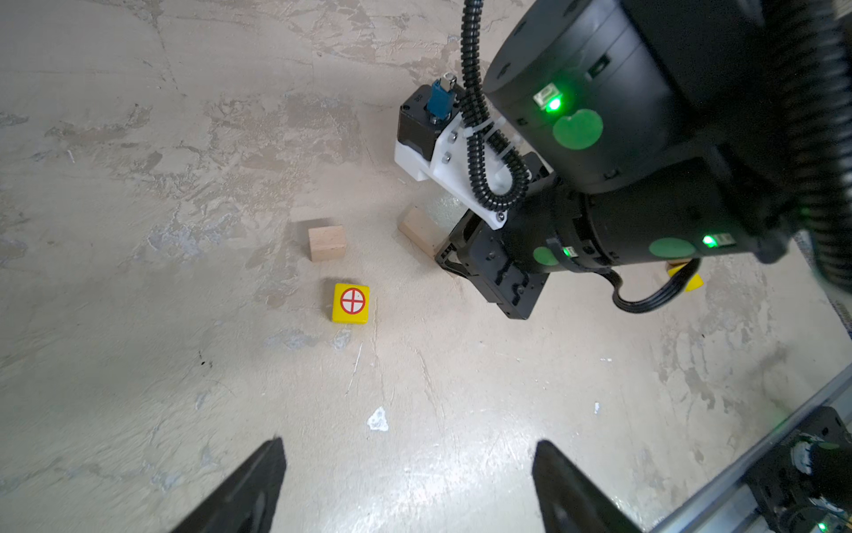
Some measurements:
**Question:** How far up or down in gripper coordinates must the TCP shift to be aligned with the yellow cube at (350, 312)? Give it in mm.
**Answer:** down 62

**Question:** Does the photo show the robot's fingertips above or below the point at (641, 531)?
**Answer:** above

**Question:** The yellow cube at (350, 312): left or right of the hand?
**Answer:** left

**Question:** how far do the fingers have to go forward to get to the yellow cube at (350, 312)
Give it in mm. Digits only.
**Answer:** 142

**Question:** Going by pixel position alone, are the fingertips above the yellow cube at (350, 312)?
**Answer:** no

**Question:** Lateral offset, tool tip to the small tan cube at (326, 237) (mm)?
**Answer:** left 66

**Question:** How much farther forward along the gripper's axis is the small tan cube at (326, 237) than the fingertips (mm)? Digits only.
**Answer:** 169

